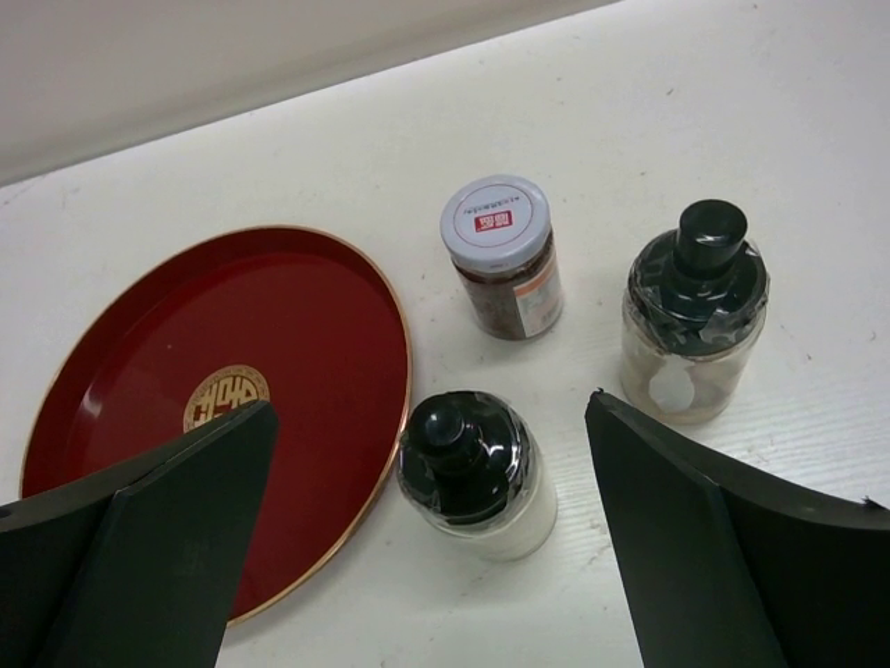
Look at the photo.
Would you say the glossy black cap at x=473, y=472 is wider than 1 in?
yes
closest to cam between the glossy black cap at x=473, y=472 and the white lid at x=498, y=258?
Should be the glossy black cap.
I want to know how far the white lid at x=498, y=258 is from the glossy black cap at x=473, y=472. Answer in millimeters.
It comes to 124 mm.
